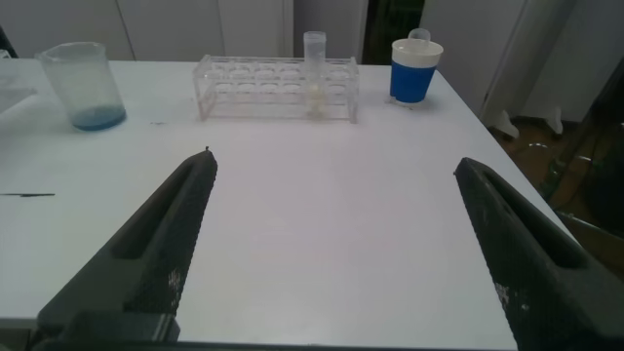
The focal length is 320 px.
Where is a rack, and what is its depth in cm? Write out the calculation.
Position in the image: (278, 88)
Edges: (195, 87), (358, 90)
Span in the image = sqrt((358 - 195)^2 + (90 - 87)^2) = 163 px
Actual span ≈ 23.9 cm
Distance = focal length * actual span / span in the image = 320 * 23.9 / 163 = 46.9 cm
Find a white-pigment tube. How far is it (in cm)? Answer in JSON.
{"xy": [314, 72], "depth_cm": 46.4}
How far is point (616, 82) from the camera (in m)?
0.832
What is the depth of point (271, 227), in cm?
32.2
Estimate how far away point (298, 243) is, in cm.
30.8
